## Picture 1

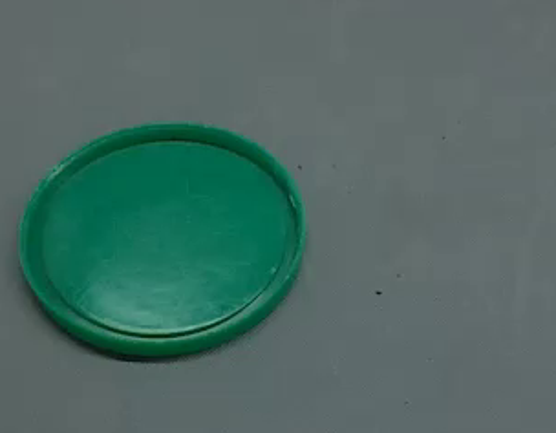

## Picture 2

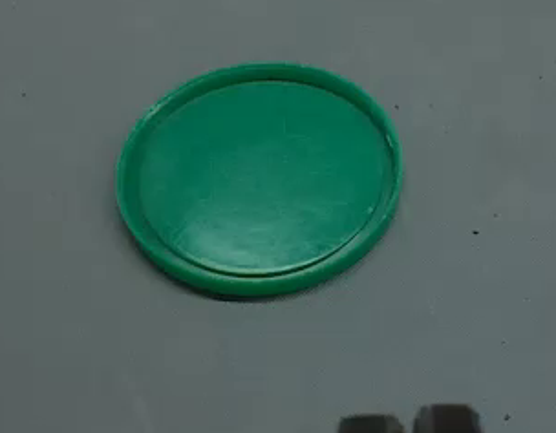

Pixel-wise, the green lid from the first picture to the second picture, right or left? right
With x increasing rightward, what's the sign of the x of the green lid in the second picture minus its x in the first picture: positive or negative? positive
